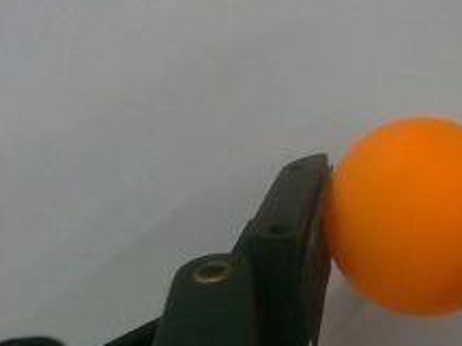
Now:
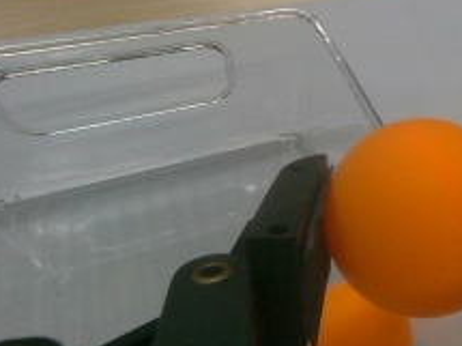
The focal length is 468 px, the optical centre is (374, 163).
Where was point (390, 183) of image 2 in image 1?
moved
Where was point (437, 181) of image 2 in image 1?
moved
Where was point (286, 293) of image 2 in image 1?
on the gripper
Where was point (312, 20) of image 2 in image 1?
out of view
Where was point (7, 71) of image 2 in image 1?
out of view
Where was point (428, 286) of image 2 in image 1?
on the gripper
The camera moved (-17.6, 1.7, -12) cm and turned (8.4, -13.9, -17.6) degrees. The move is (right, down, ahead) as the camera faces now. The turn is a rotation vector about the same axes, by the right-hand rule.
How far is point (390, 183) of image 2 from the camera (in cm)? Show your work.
Match in image 1: it moved, so can't triangulate
Depth by eye ≈ 7.2 cm
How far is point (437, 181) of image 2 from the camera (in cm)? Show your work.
Match in image 1: it moved, so can't triangulate
Depth by eye ≈ 7.1 cm
